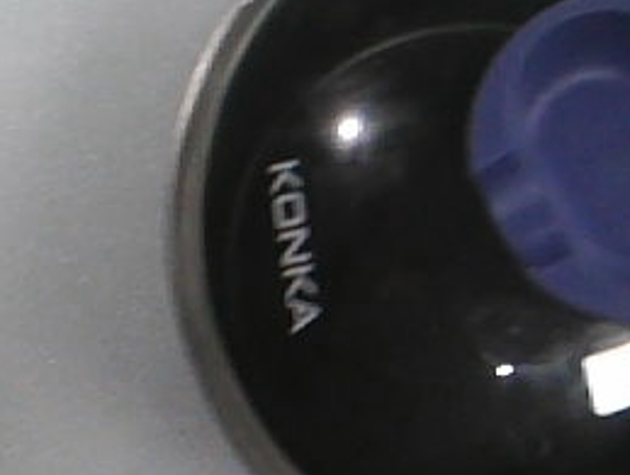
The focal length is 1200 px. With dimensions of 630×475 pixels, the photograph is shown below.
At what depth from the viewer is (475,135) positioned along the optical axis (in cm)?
21.8

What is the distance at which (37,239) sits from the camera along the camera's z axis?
34.1 cm

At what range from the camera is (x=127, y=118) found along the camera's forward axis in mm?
348

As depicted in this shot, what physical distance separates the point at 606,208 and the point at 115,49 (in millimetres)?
183

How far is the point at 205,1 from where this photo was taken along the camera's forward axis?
355mm

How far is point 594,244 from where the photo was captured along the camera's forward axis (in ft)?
0.69

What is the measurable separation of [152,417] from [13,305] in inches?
1.99

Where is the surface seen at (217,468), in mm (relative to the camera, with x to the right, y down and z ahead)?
(-27, 65, 336)

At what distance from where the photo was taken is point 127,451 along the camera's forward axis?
0.33 meters

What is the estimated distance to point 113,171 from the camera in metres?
0.34

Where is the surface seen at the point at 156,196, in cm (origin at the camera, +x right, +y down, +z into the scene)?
(-4.6, -1.2, 34.5)

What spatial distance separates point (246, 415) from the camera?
0.832ft

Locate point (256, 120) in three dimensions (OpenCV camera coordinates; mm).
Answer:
(-13, -27, 272)

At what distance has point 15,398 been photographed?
334 millimetres
